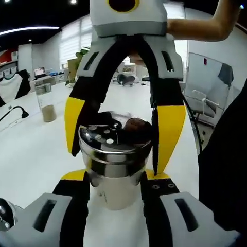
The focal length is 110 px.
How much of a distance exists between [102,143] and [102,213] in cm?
11.7

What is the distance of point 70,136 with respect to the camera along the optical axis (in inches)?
3.08

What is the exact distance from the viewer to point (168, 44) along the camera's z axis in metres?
0.08

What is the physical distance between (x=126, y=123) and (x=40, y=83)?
397.9 centimetres

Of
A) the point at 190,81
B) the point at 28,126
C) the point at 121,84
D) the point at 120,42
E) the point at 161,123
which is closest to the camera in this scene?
the point at 161,123

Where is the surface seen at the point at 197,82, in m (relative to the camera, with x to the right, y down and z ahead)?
(1.328, -0.715, 1.501)

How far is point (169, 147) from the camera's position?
6.3 centimetres

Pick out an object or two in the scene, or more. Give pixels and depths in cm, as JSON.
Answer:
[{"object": "seasoning bottle", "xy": [118, 193], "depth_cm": 8.6}]

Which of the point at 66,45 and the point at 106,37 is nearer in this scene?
the point at 106,37

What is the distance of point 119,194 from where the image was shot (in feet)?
0.29

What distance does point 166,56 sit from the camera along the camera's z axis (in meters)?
0.07

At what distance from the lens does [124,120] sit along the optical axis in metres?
0.09

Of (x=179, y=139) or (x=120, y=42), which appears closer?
(x=120, y=42)

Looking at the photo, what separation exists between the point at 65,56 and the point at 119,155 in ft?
13.71

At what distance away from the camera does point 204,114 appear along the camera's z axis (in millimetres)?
1217

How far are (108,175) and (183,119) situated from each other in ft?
0.21

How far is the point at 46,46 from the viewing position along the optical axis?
2.92 m

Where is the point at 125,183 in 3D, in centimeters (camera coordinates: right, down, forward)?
(0.3, 5.0, 8.0)
